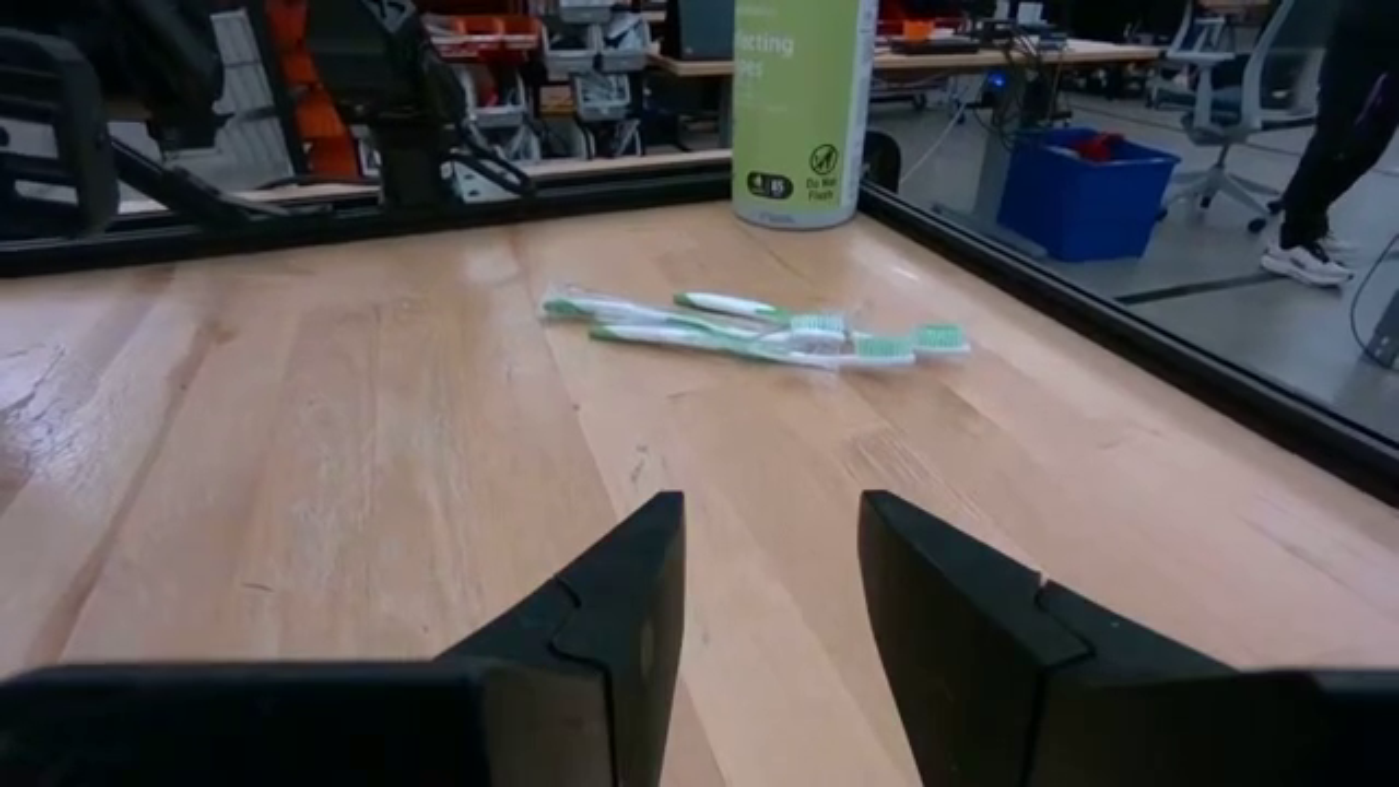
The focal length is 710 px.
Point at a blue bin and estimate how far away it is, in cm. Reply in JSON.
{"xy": [1080, 206], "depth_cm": 250.4}
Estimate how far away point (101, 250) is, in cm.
50.1
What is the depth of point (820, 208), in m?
0.563
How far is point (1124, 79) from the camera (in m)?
3.754
